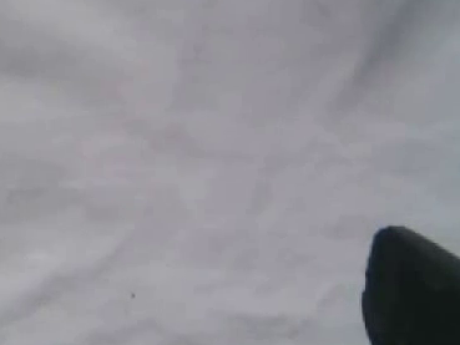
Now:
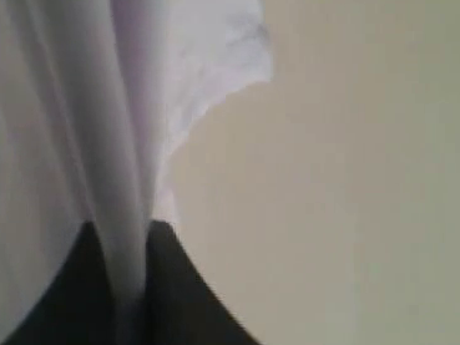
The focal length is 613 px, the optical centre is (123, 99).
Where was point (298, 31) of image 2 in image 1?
out of view
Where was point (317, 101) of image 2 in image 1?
out of view
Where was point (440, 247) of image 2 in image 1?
out of view
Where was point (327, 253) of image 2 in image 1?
out of view
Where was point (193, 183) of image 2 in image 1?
out of view
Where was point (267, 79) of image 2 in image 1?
out of view
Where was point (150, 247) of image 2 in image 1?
on the gripper
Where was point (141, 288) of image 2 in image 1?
on the gripper
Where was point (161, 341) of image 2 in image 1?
on the gripper
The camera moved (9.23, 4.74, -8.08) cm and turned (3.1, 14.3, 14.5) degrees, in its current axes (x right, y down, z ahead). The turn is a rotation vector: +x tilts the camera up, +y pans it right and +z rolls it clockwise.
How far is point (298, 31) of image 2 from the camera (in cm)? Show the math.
In image 1: out of view, so can't triangulate
Estimated depth ~ 29.7 cm
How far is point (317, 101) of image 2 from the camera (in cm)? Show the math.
In image 1: out of view, so can't triangulate
Estimated depth ~ 31.3 cm
